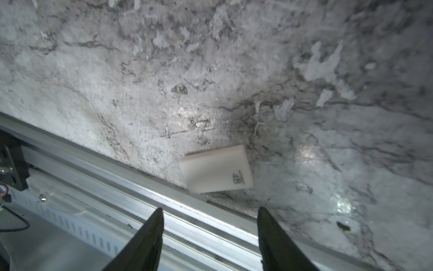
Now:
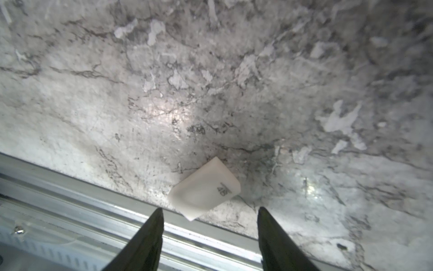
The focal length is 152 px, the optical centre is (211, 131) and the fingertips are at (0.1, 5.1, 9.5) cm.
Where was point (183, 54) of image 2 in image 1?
[163, 14]
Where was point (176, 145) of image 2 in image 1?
[163, 107]
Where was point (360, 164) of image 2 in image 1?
[352, 118]
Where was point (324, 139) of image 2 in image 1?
[306, 90]
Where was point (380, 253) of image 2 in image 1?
[394, 237]
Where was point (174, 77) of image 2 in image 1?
[157, 37]
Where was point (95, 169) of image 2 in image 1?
[98, 136]
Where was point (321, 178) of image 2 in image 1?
[309, 138]
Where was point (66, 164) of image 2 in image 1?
[76, 132]
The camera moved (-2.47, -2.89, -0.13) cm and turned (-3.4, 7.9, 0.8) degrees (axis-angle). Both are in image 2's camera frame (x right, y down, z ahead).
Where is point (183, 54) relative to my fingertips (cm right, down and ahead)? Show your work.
Same point in image 1: (163, 14)
Lens distortion: small
With the camera's turn undone = (163, 14) rotated by (3.4, -7.9, -0.8) degrees = (134, -8)
Disparity in y = -8 − 54 = -62 px
Pixels from centre = -8 − 131 = -139 px
Depth = (focal length × move down − pixels from centre × move ahead) / disparity = (152 × (-2.89) − (-139) × (-0.13)) / (-62) = (-439.28 − 18.07) / (-62) = -457.35 / (-62) = 7.4 cm
Right of the camera ≈ -1.3 cm
Down from the camera ≈ -3.5 cm
From the fingertips = (right, down, depth) − fingertips = (-1.3, -3.5, 7.4) − (0.1, 5.1, 9.5) = (-1.4, -8.6, -2.1) cm
Between the fingers? no
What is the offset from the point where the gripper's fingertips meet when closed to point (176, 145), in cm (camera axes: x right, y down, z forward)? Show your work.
Same point in image 1: (163, 107)
Lens distortion: small
With the camera's turn undone = (163, 107) rotated by (3.4, -7.9, -0.8) degrees = (138, 97)
Disparity in y = 97 − 145 = -48 px
Pixels from centre = 97 − 131 = -34 px
Depth = (focal length × move down − pixels from centre × move ahead) / disparity = (152 × (-2.89) − (-34) × (-0.13)) / (-48) = (-439.28 − 4.42) / (-48) = -443.7 / (-48) = 9.2 cm
Right of the camera = (x − centre x) × depth / focal length = (176 − 211) × 9.2 / 152 = -2.1 cm
Down from the camera = (y − centre y) × depth / focal length = (145 − 131) × 9.2 / 152 = 0.8 cm
From the fingertips = (right, down, depth) − fingertips = (-2.1, 0.8, 9.2) − (0.1, 5.1, 9.5) = (-2.2, -4.3, -0.3) cm
Between the fingers? no
